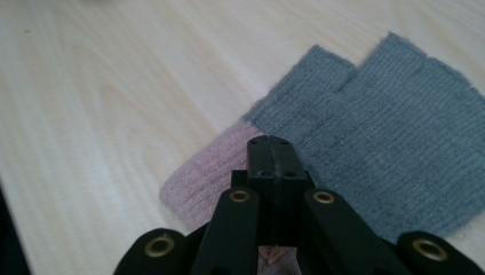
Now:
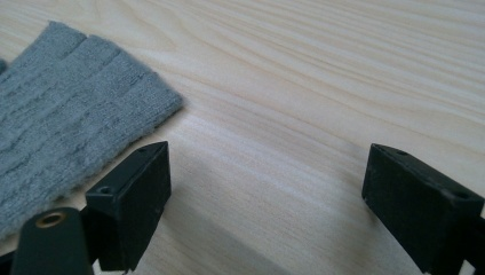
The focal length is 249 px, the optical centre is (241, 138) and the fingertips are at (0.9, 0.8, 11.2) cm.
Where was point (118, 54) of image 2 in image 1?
[471, 92]
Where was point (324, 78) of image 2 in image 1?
out of view
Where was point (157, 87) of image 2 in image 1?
out of view
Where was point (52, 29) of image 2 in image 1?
[394, 42]
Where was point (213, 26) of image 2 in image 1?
out of view
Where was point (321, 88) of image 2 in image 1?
out of view
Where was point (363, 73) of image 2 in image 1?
out of view
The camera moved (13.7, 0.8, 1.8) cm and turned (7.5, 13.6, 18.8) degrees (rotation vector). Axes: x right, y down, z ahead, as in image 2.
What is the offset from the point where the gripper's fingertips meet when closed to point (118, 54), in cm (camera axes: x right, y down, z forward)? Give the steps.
Match in image 1: (471, 92)
Lens distortion: small
With the camera's turn undone = (471, 92) rotated by (-7.5, -13.6, -18.8) degrees = (360, 79)
Disparity in x = 360 - 118 = 242 px
Pixels from centre = 360 - 241 = 119 px
Depth = (focal length * move right - pixels from centre * move ahead) / disparity = (249 * 13.7 - 119 * 1.8) / 242 = (3411.3 - 214.2) / 242 = 3197.1 / 242 = 13.2 cm
Right of the camera = (x - centre x) * depth / focal length = (118 - 241) * 13.2 / 249 = -6.5 cm
Down from the camera = (y - centre y) * depth / focal length = (54 - 138) * 13.2 / 249 = -4.5 cm
Offset = (right, down, depth) - fingertips = (-6.5, -4.5, 13.2) - (0.9, 0.8, 11.2) = (-7.4, -5.3, 2.0) cm
Would closing now pinch that exact spot? no
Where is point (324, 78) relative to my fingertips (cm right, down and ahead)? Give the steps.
Match in image 1: out of view, so can't triangulate
Depth: about 13.2 cm
Right of the camera = (x - centre x) * depth / focal length = (324 - 241) * 13.2 / 249 = 4.4 cm
Down from the camera = (y - centre y) * depth / focal length = (78 - 138) * 13.2 / 249 = -3.2 cm
Offset = (right, down, depth) - fingertips = (4.4, -3.2, 13.2) - (0.9, 0.8, 11.2) = (3.5, -4.0, 2.0) cm
Would closing now pinch that exact spot? no
